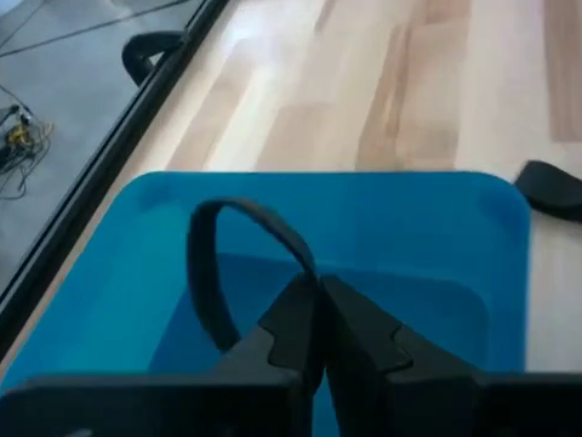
camera range to the point at (337, 109)	28 cm
depth to the point at (76, 154)	219 cm
lens-to-point at (235, 52) distance	39 cm
depth reading for the point at (41, 52)	350 cm
farther one between the point at (103, 74) and the point at (574, 301)	the point at (103, 74)
range to the point at (157, 66)	39 cm
distance from the point at (157, 66) to the point at (76, 154)	210 cm
